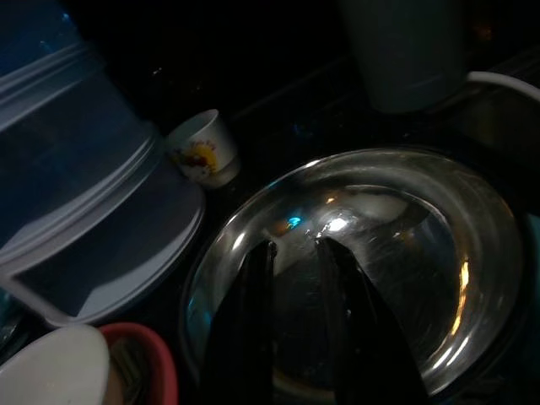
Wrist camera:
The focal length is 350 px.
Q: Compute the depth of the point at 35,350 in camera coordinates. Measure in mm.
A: 274 mm
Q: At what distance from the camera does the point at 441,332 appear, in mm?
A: 145 mm
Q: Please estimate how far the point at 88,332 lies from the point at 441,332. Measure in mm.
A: 243 mm
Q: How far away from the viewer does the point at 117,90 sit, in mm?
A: 412 mm
